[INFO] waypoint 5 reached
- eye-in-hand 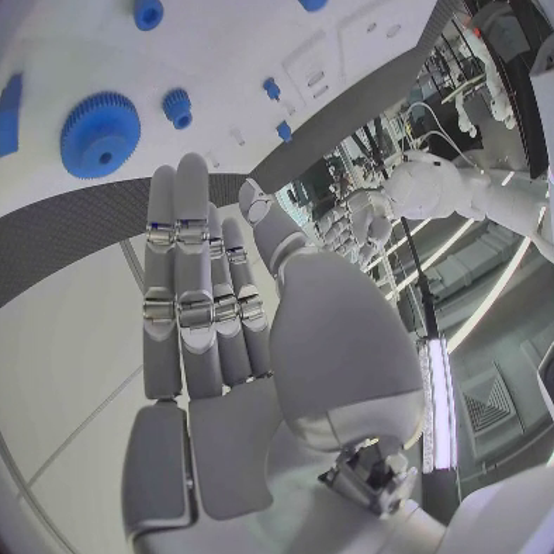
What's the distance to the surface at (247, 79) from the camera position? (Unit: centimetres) 14.2
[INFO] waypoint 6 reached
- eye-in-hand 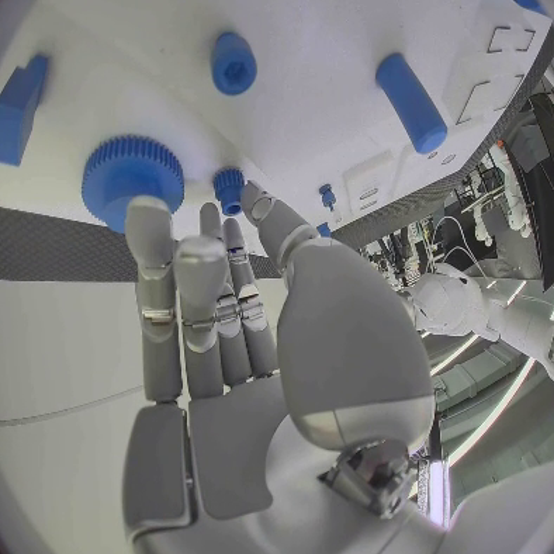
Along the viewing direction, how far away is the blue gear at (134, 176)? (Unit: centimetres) 7.6
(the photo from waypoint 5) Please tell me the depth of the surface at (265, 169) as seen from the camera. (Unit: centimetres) 42.6
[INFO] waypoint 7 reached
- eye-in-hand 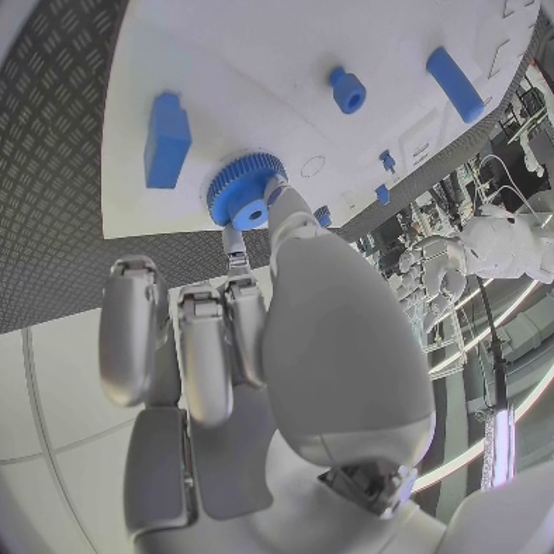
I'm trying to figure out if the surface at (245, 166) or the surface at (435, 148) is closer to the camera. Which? surface at (245, 166)
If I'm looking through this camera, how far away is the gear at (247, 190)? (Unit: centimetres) 10.9
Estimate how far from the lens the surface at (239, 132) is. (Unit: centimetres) 8.5
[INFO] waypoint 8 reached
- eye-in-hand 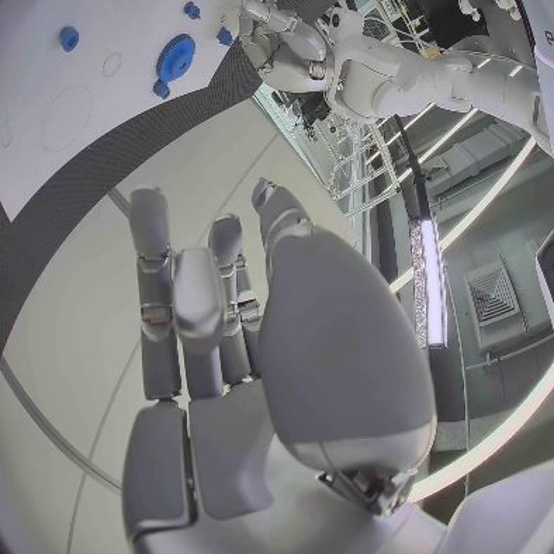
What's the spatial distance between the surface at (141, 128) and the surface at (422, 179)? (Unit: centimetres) 87.5
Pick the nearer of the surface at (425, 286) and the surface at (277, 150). surface at (425, 286)
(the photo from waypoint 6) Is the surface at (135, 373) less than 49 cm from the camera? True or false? false
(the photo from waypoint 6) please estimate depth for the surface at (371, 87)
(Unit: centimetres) 6.6
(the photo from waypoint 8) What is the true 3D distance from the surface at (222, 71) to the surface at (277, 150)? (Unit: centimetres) 108.2
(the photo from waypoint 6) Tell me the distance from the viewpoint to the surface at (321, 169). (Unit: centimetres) 14.9
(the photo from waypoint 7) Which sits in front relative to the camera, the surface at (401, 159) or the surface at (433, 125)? surface at (433, 125)
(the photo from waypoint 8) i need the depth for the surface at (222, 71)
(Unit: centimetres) 30.8
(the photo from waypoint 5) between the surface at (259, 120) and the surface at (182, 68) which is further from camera surface at (259, 120)
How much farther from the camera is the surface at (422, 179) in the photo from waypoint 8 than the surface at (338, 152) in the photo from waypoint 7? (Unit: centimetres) 43.2
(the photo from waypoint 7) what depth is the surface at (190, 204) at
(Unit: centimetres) 11.9
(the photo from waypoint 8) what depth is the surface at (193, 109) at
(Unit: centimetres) 35.5
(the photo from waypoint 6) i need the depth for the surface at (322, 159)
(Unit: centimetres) 13.6
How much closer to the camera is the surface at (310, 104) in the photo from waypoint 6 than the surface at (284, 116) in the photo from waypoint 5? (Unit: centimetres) 16.9
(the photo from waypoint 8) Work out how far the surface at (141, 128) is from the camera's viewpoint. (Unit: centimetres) 23.6
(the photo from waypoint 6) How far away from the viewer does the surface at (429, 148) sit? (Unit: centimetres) 5.6
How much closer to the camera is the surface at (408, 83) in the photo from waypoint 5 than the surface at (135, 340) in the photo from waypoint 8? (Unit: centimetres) 65.1
